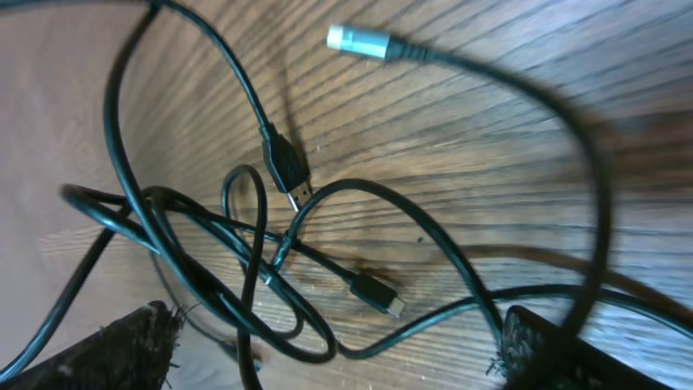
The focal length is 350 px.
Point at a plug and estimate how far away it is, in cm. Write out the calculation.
Position in the image: (371, 290)
Edge pixels: (353, 280), (403, 310)
Size in the image = sqrt((403 - 353)^2 + (310 - 280)^2) = 58 px
Real size: about 2.9 cm
Distance from the camera = focal length * real size / size in the image = 350 * 2.9 / 58 = 17.5 cm
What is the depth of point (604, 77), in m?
0.106
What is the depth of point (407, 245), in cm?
16.6
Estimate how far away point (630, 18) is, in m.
0.099
